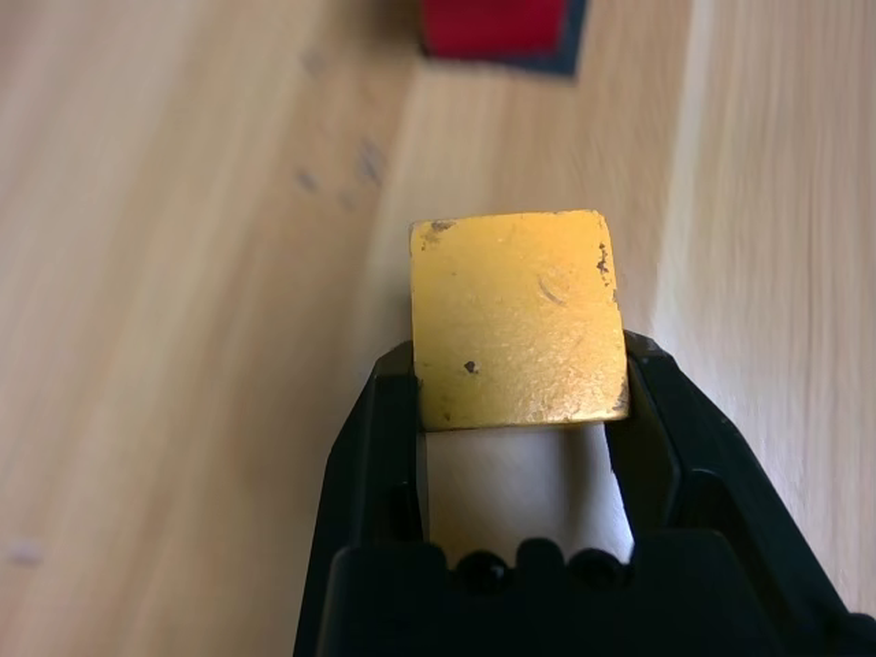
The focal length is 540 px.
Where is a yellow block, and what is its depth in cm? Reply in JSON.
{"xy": [518, 316], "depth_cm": 11.5}
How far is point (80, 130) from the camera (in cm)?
17.6
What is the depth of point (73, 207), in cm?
17.0
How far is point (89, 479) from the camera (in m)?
0.148
